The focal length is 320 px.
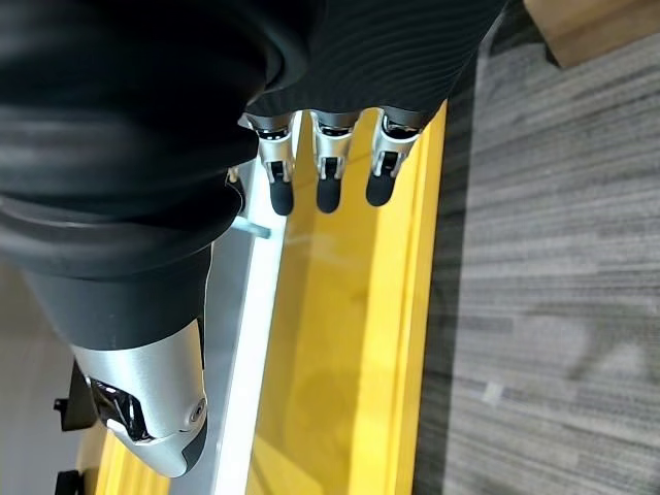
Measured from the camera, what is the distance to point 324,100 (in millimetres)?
97

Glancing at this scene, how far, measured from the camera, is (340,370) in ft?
1.909

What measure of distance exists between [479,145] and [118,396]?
2.416ft

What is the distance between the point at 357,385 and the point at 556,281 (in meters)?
0.360

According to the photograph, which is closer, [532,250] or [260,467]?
[532,250]

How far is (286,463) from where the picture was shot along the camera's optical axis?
25.92 inches

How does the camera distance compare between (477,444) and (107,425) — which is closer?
(107,425)

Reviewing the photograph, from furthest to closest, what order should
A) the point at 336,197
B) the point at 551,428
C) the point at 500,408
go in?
the point at 500,408
the point at 551,428
the point at 336,197

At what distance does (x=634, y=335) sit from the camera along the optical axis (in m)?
0.437

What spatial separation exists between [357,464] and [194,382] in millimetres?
523

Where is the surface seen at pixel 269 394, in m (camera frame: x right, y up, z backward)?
(-0.105, -0.303, -0.751)

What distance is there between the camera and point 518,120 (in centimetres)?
60.3

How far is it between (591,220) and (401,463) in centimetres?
46.6

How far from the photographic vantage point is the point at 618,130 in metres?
0.488

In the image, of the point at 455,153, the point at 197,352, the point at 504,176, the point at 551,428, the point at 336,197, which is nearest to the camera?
the point at 197,352

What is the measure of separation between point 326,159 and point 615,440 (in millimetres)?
562

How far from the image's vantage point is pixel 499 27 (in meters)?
0.661

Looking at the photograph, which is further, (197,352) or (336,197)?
(336,197)

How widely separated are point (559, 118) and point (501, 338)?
0.390 metres

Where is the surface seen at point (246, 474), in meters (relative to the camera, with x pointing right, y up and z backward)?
(-0.159, -0.494, -0.761)

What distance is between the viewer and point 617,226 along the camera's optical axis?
0.472 m

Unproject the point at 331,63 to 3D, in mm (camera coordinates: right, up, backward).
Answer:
(4, 49, -79)

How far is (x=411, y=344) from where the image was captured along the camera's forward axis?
49.5cm
